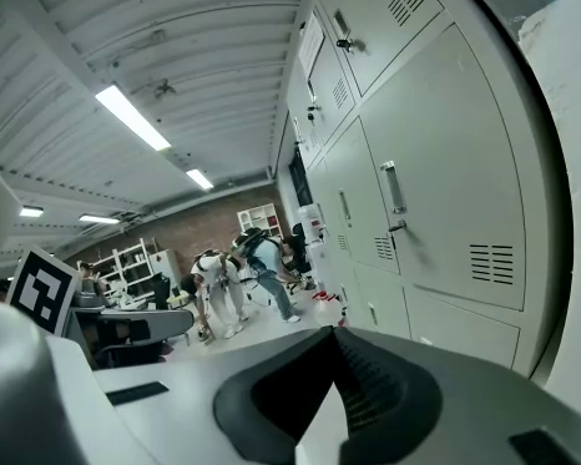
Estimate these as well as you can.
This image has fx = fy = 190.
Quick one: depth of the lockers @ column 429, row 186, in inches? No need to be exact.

~10 in.

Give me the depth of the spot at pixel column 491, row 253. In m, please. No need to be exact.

~0.17 m.

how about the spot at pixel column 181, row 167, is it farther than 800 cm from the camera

No.

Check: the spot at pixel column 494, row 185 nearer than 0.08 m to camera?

No.

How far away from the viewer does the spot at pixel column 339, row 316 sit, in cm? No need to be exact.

~166 cm.

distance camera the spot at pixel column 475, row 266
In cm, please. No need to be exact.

~20 cm.

